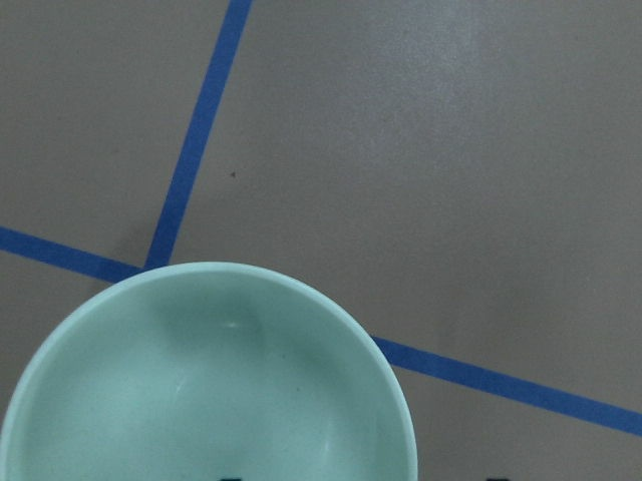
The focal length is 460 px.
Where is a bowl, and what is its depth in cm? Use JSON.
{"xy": [202, 392], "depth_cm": 19.4}
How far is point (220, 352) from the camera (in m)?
0.194
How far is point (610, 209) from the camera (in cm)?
21.3
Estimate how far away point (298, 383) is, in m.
0.195
